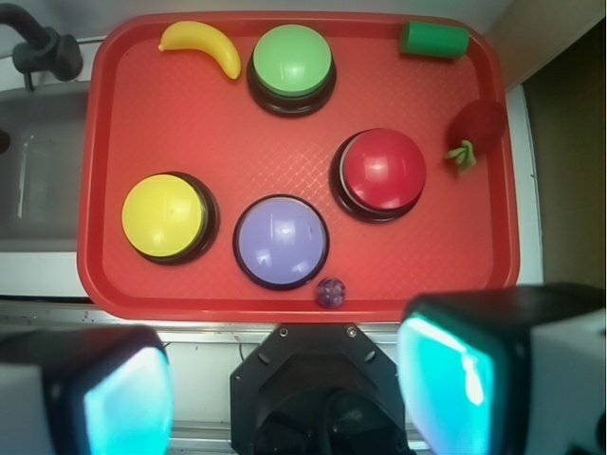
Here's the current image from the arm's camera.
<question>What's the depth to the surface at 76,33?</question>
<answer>0.310 meters</answer>
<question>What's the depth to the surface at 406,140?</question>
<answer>0.270 meters</answer>
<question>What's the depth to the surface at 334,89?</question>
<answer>0.309 meters</answer>
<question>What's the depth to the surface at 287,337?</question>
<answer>0.271 meters</answer>
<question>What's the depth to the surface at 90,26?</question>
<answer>0.305 meters</answer>
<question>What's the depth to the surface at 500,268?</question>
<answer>0.294 meters</answer>
